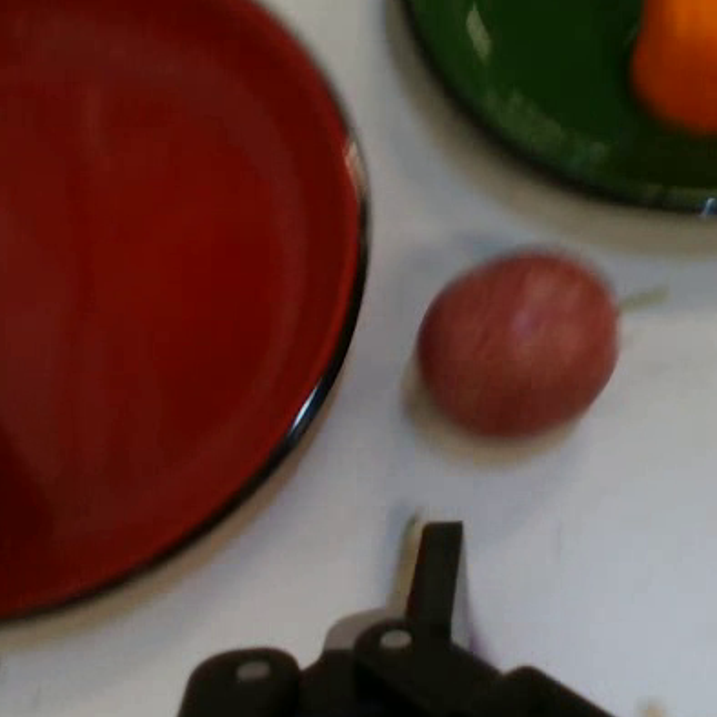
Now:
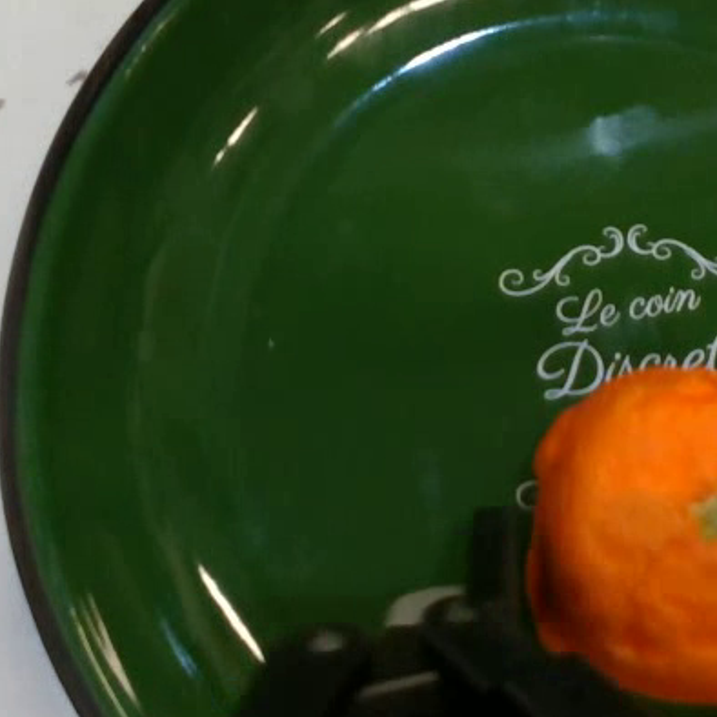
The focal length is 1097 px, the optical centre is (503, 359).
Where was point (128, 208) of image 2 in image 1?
out of view
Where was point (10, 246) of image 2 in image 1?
out of view
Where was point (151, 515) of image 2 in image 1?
[448, 18]
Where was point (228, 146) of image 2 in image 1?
out of view
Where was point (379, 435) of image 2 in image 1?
[557, 8]
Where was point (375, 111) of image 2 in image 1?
out of view
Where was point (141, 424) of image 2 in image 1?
out of view
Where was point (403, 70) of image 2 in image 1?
out of view
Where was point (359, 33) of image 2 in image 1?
out of view
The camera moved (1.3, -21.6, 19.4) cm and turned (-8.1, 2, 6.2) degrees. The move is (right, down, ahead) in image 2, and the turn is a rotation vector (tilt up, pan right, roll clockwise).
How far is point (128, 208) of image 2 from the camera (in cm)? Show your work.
Same point in image 1: out of view, so can't triangulate
Depth ~ 21.8 cm
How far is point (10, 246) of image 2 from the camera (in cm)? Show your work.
Same point in image 1: out of view, so can't triangulate
Depth ~ 23.3 cm
